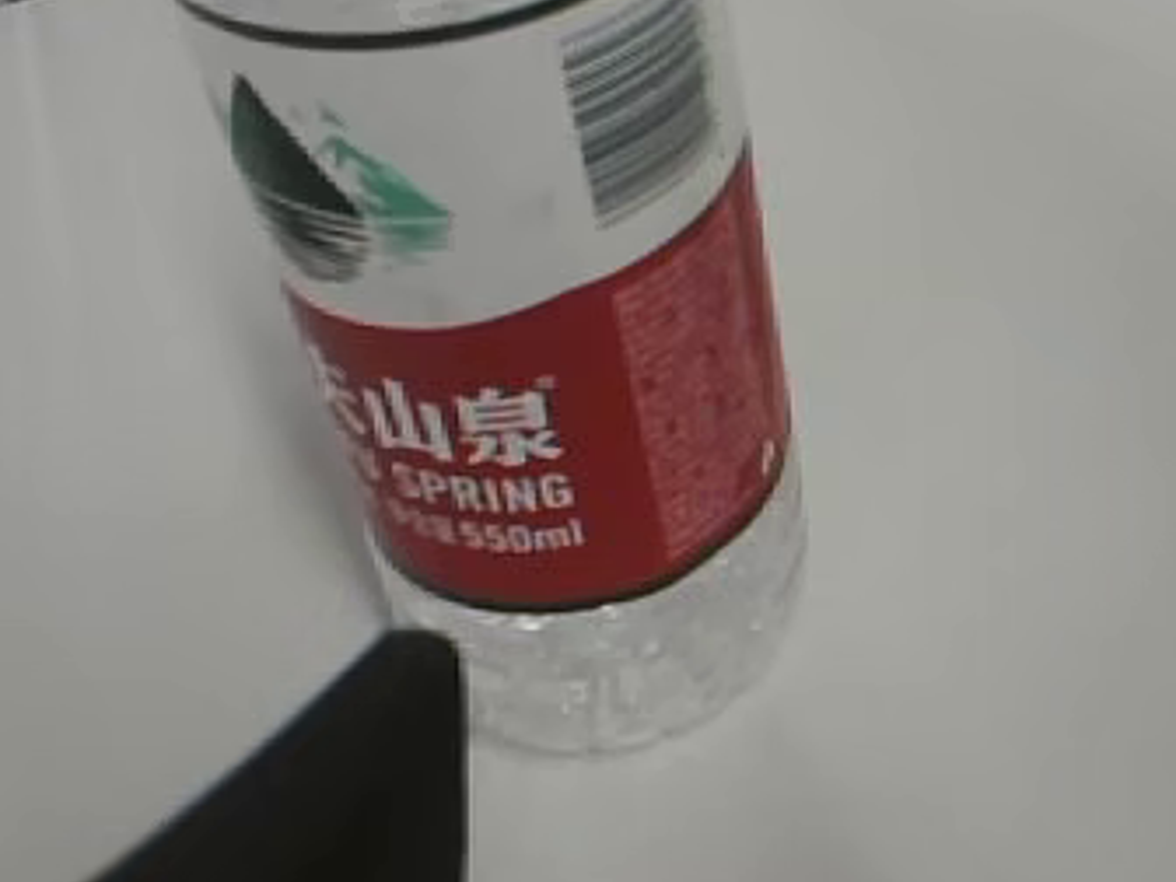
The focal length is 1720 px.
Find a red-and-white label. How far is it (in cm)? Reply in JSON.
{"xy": [509, 215], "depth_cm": 18.3}
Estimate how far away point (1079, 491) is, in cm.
27.6
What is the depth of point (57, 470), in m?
0.306
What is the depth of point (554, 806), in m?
0.239
